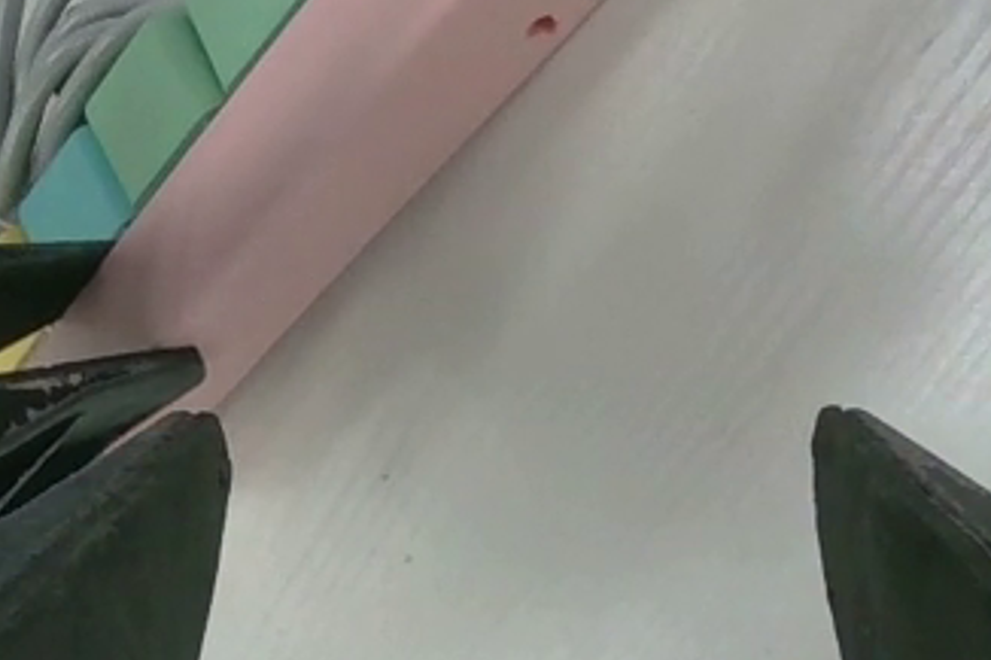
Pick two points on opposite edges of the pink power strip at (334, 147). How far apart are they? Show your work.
Physical size ≈ 4.2 cm
Opposite edges: (252, 73), (399, 206)
Size in pixels = √((399 − 252)² + (206 − 73)²) = 198 px
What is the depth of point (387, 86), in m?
0.259
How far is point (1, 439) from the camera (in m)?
0.250
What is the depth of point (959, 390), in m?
0.225
